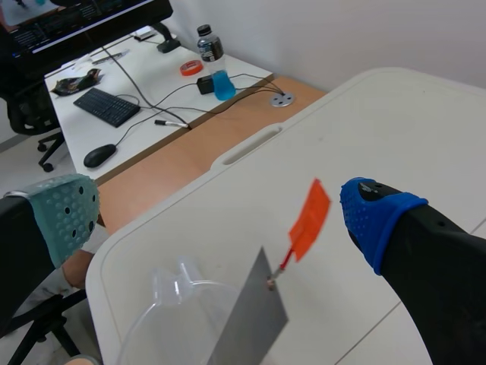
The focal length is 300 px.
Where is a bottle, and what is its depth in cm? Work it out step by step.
Position in the image: (209, 46)
Edges: (203, 25), (227, 99)
Size in pixels = √((227 - 203)² + (99 - 25)²) = 78 px
True size ≈ 22.6 cm
Distance from the camera = focal length · true size / size in pixels = 300 · 22.6 / 78 = 86.9 cm
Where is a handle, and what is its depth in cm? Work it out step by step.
Position in the image: (270, 131)
Edges: (211, 169), (281, 124)
Size in pixels = √((281 - 211)² + (169 - 124)²) = 83 px
True size ≈ 12.6 cm
Distance from the camera = focal length · true size / size in pixels = 300 · 12.6 / 83 = 45.5 cm
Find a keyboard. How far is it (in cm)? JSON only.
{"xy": [107, 106], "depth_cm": 110.6}
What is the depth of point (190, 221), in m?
0.363
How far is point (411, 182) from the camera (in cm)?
32.4
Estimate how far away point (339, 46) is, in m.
0.723
